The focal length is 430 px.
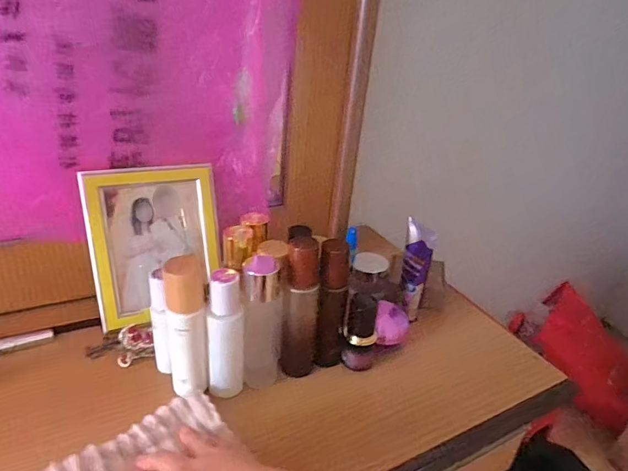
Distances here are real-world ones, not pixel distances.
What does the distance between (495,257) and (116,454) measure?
1462 mm

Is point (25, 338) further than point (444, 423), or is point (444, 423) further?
point (444, 423)

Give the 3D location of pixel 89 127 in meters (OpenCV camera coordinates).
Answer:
(-0.281, -0.135, 0.535)

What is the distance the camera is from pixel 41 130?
0.507 metres

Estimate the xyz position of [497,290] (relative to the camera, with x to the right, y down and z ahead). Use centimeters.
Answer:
(68.9, 20.8, 160.3)

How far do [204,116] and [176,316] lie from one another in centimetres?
28.5

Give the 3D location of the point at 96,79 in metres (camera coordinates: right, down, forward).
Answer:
(-0.263, -0.189, 0.517)

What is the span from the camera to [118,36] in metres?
0.505

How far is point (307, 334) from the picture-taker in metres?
0.534

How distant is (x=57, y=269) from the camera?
23.74 inches

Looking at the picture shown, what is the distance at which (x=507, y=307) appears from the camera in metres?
1.576

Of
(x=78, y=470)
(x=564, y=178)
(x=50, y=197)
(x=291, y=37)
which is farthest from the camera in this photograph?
(x=564, y=178)

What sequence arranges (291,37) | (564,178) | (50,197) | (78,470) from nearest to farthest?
1. (78,470)
2. (50,197)
3. (291,37)
4. (564,178)

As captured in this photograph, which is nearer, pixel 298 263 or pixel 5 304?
pixel 298 263

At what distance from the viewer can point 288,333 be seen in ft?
1.740

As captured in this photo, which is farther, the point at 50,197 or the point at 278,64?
the point at 278,64

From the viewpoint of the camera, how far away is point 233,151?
24.63 inches

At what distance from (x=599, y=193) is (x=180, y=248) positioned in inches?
50.54

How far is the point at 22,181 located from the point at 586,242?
1.560 m

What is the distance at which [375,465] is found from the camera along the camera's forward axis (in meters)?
0.631

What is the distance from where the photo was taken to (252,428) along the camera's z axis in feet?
1.698

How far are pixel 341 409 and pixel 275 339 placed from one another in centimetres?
15.9

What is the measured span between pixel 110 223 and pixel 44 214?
0.075 meters
